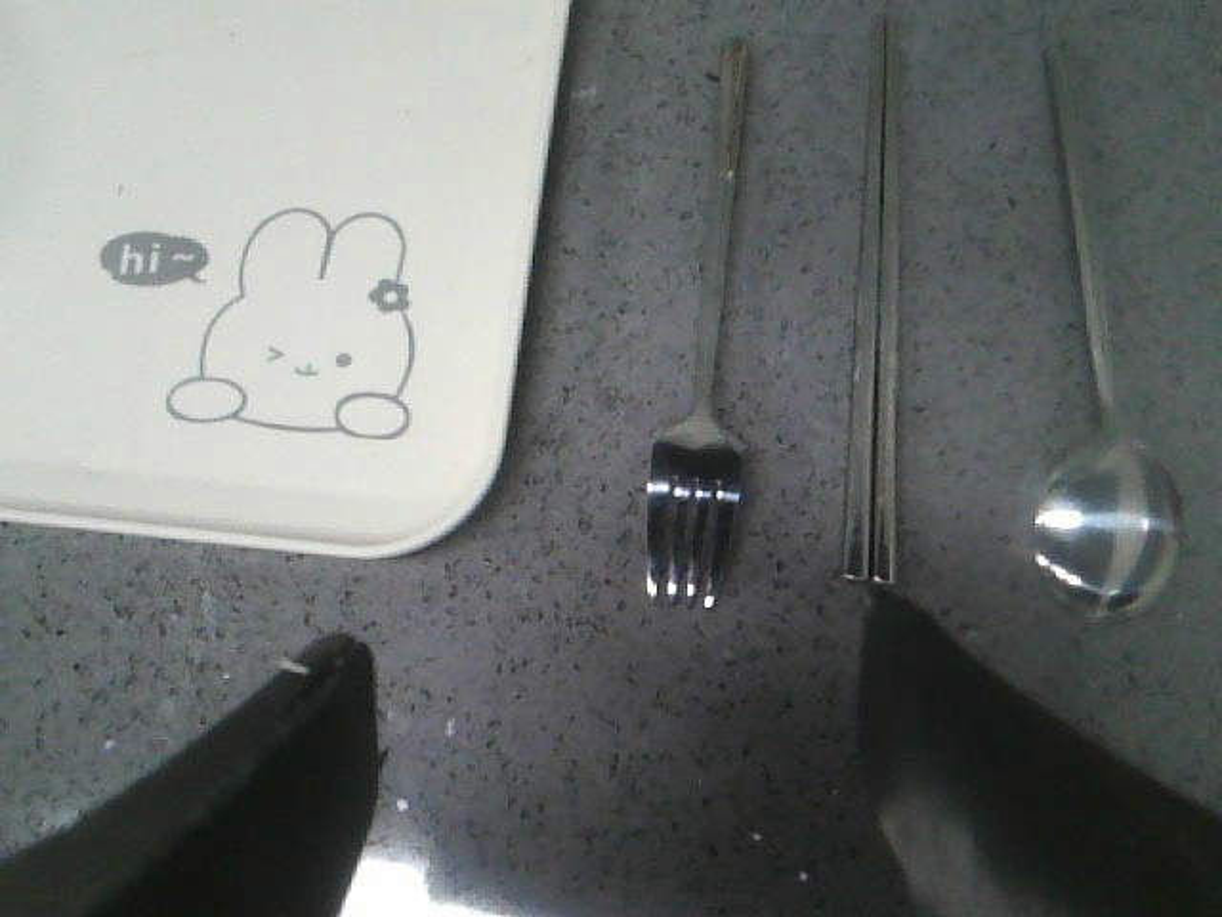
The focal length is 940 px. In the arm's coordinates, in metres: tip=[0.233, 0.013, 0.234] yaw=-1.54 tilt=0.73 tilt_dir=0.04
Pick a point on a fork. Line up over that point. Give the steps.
Fork: pixel (694, 491)
Spot straight below the gripper: (634, 751)
Offset right in the image ≈ 0.018 m
Offset up in the image ≈ 0.064 m
Image right, in the arm's axes = (cos(yaw), sin(yaw)) = (cos(-1.54), sin(-1.54)) = (0.031, -1.000)
Image up, in the arm's axes = (-sin(yaw), cos(yaw)) = (1.000, 0.031)
Move = offset right * image right + offset up * image up = 0.018 * (0.031, -1.000) + 0.064 * (1.000, 0.031) = (0.065, -0.016) m
Target = tip + move = (0.233, 0.013) + (0.065, -0.016) = (0.298, -0.003) m
Length of the move = sqrt(0.065^2 + (-0.016)^2) = 0.067 m
Lined up to begin with (within 0.02 m)? 0.067 >= 0.02, so no
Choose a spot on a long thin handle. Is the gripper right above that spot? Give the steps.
Long thin handle: pixel (732, 100)
Spot straight below the gripper: (634, 751)
Offset right in the image ≈ 0.037 m
Offset up in the image ≈ 0.194 m
Image right, in the arm's axes = (cos(yaw), sin(yaw)) = (cos(-1.54), sin(-1.54)) = (0.031, -1.000)
Image up, in the arm's axes = (-sin(yaw), cos(yaw)) = (1.000, 0.031)
Move = offset right * image right + offset up * image up = 0.037 * (0.031, -1.000) + 0.194 * (1.000, 0.031) = (0.195, -0.031) m
Target = tip + move = (0.233, 0.013) + (0.195, -0.031) = (0.428, -0.018) m
Length of the move = sqrt(0.195^2 + (-0.031)^2) = 0.197 m
Lined up (within 0.02 m)? 0.197 >= 0.02, so no
